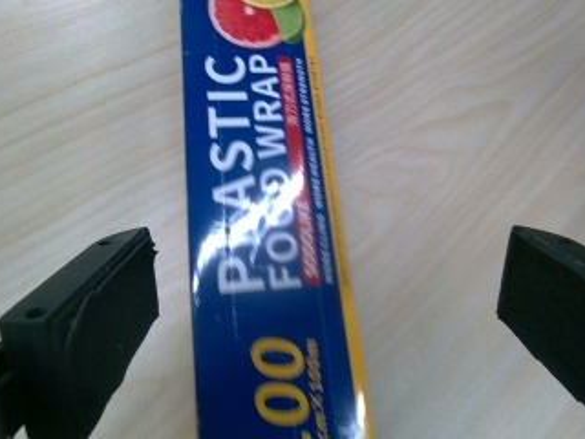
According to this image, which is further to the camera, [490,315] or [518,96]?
[518,96]

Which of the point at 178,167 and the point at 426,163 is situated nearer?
the point at 178,167

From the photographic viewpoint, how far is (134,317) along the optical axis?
85 mm

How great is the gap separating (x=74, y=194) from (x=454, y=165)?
0.190 m

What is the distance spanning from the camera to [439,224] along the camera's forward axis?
205 mm

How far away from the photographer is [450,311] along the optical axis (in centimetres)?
19.2

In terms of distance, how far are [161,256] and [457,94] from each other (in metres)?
0.189

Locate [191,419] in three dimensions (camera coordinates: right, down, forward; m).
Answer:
(-0.039, 0.078, 0.153)

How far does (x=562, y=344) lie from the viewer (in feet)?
0.256

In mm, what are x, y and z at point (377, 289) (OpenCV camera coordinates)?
(40, 33, 187)

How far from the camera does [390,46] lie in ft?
0.763

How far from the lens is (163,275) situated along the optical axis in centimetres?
16.7

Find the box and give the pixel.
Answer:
[267, 227]

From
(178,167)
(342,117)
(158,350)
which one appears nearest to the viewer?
(158,350)

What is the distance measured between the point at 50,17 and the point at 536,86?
0.915ft

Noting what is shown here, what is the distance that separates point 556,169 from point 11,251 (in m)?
0.282

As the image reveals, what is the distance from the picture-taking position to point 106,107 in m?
0.183

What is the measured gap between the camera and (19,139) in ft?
0.556
